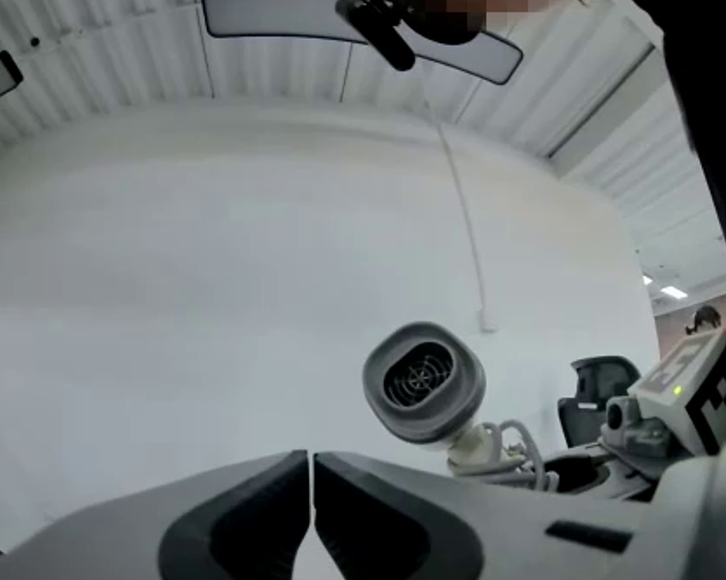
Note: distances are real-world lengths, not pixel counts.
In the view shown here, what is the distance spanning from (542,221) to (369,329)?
130.1cm

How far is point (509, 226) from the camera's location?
1.351 meters

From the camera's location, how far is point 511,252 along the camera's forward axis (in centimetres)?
128.0

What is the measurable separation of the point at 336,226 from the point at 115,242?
0.935m

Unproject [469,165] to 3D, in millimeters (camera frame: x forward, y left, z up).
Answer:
(1458, -619, 711)

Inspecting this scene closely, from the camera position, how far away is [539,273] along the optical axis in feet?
4.236

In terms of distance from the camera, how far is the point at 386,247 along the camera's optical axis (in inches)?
42.70

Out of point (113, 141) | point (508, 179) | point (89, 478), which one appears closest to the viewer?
point (89, 478)

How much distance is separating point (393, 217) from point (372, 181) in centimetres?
21.4

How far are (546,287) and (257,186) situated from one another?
1.459 meters

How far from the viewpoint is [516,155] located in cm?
167.9

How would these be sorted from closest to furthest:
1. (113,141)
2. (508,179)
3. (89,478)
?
(89,478)
(113,141)
(508,179)

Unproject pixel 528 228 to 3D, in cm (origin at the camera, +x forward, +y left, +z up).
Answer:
(139.9, -92.3, 35.6)

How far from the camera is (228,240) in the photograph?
36.46 inches

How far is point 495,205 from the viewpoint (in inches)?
54.40

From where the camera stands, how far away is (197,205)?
3.115 feet

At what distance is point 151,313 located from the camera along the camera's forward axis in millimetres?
749

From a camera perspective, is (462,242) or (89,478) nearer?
(89,478)

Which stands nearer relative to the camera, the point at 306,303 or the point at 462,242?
the point at 306,303

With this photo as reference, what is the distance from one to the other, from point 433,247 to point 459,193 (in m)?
0.409

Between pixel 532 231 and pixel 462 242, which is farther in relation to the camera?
pixel 532 231

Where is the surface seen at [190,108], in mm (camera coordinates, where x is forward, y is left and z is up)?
(1168, 914, 1085)

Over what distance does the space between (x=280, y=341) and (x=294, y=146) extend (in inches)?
37.24
